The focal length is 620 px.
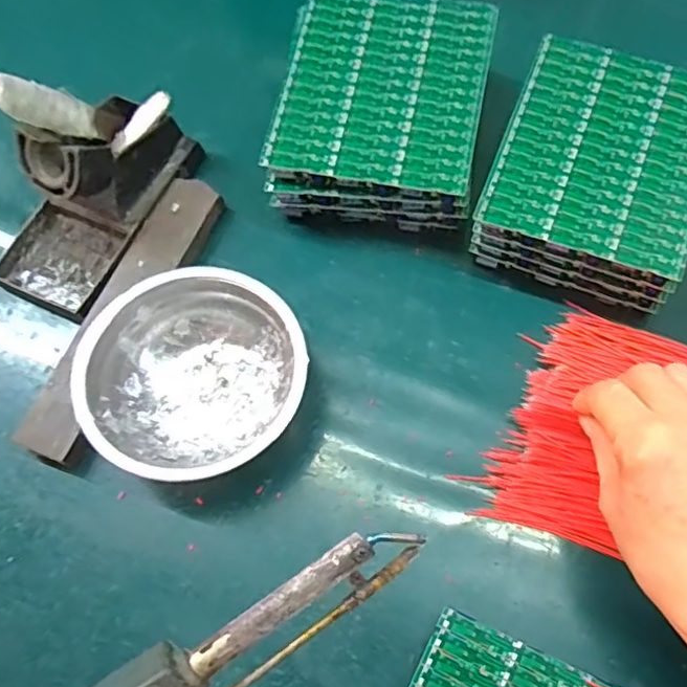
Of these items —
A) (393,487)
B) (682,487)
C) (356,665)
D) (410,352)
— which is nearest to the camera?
(682,487)

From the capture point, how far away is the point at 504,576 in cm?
32.8

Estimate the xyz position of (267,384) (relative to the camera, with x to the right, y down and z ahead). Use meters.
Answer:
(-0.046, 0.028, 0.400)

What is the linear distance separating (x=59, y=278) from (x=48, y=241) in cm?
2.8

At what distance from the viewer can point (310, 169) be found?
1.323ft

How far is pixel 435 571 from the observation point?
13.19 inches

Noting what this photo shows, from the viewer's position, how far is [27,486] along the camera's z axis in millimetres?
389

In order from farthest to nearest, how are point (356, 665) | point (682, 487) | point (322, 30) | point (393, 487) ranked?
point (322, 30)
point (393, 487)
point (356, 665)
point (682, 487)

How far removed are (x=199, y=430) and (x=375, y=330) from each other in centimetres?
12.6

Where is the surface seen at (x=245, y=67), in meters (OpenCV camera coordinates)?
(-0.068, -0.202, 0.524)

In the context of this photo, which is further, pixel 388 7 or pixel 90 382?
pixel 388 7

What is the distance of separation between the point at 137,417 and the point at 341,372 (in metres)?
0.125

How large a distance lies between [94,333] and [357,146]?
0.193 m

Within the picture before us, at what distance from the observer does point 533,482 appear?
0.341 m

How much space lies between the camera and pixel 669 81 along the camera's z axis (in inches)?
15.67

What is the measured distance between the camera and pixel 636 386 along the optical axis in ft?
0.967

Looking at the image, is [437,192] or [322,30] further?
[322,30]

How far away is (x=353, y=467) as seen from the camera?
1.218 ft

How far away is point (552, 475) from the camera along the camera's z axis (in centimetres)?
34.0

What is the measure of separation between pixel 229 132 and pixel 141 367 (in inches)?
7.63

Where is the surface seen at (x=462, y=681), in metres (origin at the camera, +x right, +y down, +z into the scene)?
(0.061, 0.177, 0.296)

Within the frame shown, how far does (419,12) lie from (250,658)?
41.5 centimetres

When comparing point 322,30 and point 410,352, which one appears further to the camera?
point 322,30
